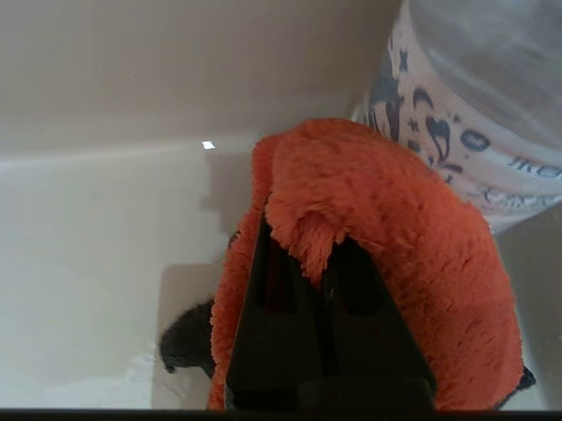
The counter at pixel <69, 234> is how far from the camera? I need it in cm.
~17.1 cm.
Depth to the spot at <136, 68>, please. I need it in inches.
~6.0 in.
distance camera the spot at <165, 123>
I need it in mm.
~181 mm.
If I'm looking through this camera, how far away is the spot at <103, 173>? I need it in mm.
~183 mm.
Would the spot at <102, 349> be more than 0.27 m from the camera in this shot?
No.
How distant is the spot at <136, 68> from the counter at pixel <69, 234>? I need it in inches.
~3.2 in.
